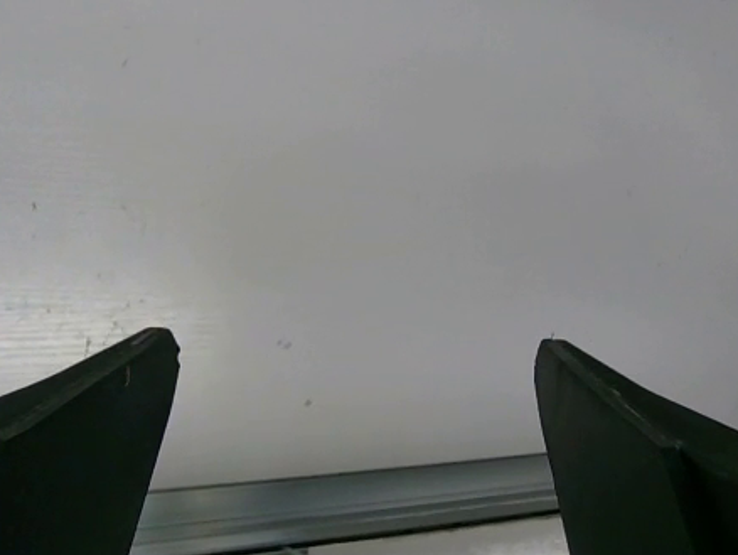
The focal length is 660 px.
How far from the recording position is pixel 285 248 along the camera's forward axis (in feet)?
1.445

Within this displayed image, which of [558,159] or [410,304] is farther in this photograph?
[558,159]

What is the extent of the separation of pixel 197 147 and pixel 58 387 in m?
0.349

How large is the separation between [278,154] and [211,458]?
20.2 cm

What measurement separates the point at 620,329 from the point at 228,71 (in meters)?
0.345

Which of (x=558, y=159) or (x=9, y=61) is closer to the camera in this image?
(x=9, y=61)

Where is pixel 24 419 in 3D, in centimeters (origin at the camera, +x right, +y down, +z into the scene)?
(-4.9, 2.0, 9.4)

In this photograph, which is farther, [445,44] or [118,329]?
[445,44]

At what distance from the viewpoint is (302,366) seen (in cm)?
42.9

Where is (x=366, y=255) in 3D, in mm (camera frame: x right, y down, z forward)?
(-2, -15, 456)

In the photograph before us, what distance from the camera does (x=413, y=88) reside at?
0.491 metres

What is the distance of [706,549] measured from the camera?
0.071m

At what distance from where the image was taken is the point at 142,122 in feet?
1.402

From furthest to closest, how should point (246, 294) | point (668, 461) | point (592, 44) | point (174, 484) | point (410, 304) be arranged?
1. point (592, 44)
2. point (410, 304)
3. point (246, 294)
4. point (174, 484)
5. point (668, 461)

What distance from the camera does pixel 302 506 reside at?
41.5cm

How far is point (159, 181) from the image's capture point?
42.4 centimetres

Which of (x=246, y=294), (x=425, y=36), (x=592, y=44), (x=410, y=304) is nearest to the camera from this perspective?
(x=246, y=294)

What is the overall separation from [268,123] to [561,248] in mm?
236

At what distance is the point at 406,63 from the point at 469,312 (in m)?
0.191

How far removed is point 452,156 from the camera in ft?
1.607

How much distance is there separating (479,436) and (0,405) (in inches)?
15.35

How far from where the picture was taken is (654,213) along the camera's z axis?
536mm

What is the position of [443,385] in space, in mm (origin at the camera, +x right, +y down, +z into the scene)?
(52, 74, 455)
